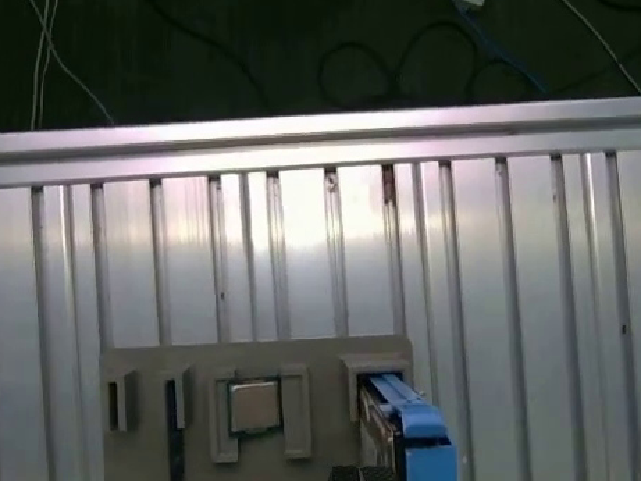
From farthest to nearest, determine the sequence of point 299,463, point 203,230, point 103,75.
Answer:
point 103,75 → point 203,230 → point 299,463

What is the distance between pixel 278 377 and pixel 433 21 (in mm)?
1115

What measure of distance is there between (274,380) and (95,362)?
0.404 feet

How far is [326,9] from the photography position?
1258mm

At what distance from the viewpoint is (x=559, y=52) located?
50.44 inches

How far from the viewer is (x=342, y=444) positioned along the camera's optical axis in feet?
1.171

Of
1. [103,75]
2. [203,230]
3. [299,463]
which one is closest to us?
[299,463]

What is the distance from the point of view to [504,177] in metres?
0.395

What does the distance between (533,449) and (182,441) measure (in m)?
0.239

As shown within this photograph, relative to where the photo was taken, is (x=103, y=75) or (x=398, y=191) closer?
(x=398, y=191)

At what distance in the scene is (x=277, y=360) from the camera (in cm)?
36.1

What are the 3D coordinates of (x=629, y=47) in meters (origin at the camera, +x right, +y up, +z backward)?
(0.714, 0.445, -1.293)

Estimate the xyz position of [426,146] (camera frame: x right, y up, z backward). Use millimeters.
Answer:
(74, 65, -389)

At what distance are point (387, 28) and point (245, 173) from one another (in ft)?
3.257

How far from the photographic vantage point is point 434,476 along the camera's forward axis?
21.1 centimetres

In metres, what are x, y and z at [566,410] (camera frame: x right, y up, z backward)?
(0.172, -0.119, -0.376)

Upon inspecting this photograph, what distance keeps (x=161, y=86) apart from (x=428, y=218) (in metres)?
0.999

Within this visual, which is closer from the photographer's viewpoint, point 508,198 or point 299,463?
point 299,463

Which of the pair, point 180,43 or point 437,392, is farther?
point 180,43

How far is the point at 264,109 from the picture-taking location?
123.4 centimetres

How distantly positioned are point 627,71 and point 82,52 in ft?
4.040

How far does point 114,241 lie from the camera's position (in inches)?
14.83

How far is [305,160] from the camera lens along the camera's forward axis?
1.267 feet
